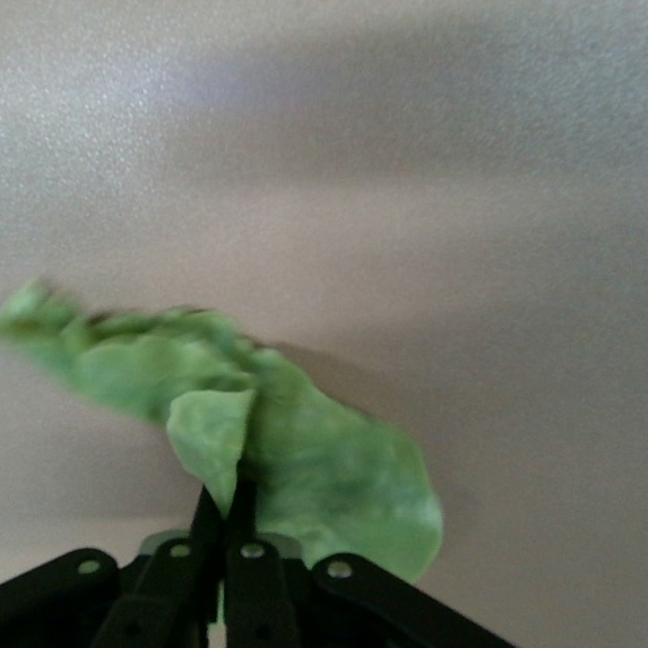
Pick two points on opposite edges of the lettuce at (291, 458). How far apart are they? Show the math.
Real size ≈ 14.7 cm
Endpoints: (30, 286), (435, 554)
Size in the image = √((435 − 30)² + (554 − 286)²) = 486 px
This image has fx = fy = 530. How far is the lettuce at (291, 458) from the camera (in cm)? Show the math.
Distance from the camera = focal length × real size / size in the image = 530 × 14.7 / 486 = 16.0 cm
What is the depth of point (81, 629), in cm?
10.7
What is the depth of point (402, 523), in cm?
15.8
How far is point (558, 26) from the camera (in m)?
0.116
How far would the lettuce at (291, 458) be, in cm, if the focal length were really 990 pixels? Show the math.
Distance from the camera = focal length × real size / size in the image = 990 × 14.7 / 486 = 29.9 cm
